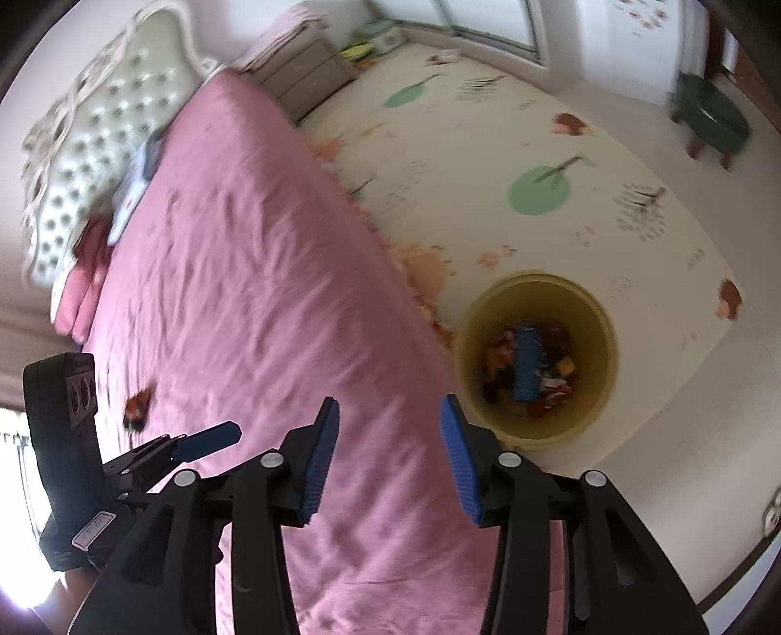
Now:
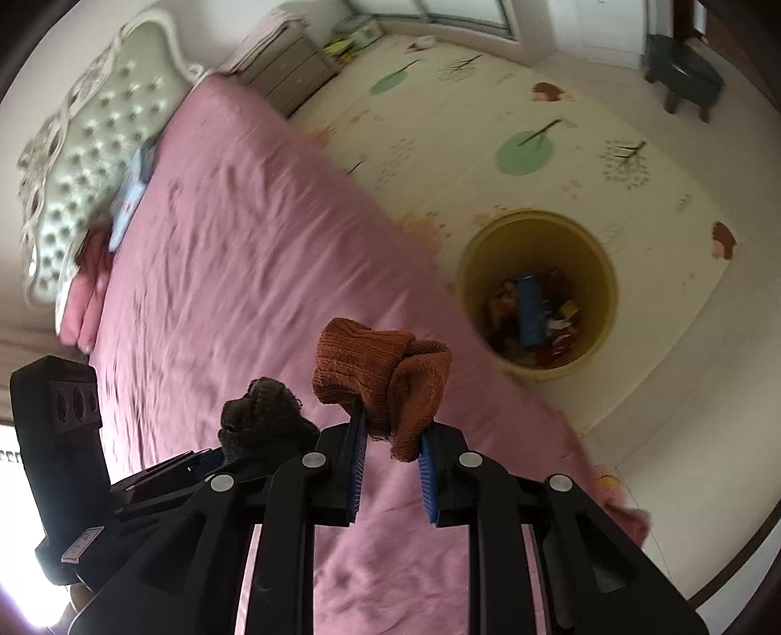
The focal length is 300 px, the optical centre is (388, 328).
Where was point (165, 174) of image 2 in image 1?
[167, 178]
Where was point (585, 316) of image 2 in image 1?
[580, 375]
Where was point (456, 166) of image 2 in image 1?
[467, 198]
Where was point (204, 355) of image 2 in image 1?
[198, 400]
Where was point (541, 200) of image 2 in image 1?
[551, 244]
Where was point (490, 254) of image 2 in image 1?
[494, 310]
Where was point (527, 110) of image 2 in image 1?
[546, 142]
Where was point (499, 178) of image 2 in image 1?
[511, 216]
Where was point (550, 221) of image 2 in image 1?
[560, 286]
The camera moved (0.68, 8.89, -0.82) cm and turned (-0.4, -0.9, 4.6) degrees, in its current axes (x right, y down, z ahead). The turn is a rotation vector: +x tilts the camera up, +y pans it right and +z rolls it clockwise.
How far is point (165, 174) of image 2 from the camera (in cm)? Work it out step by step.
Match in image 1: (167, 178)
Lens distortion: too large to triangulate
Estimated depth ≈ 74.1 cm
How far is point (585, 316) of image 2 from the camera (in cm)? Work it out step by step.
Match in image 1: (580, 375)
Lens distortion: too large to triangulate
Estimated depth ≈ 54.5 cm
